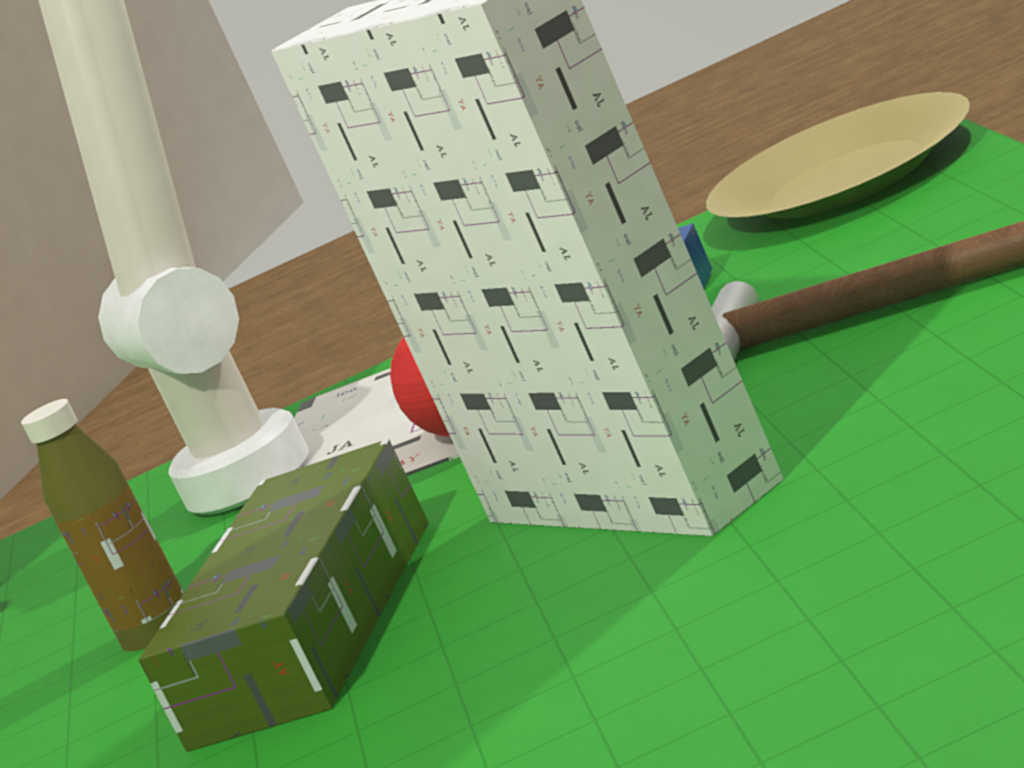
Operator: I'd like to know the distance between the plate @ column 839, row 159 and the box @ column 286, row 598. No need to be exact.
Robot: Roughly 0.7 m.
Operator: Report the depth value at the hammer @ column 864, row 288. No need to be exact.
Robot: Roughly 1.5 m from the viewpoint.
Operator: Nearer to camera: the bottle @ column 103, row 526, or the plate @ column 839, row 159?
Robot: The bottle is nearer the lens.
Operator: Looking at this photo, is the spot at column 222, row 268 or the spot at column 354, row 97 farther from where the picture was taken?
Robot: It would be the spot at column 222, row 268.
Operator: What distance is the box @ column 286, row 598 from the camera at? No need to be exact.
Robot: Approximately 1.3 m.
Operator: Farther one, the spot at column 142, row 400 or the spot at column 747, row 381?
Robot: My answer is the spot at column 142, row 400.
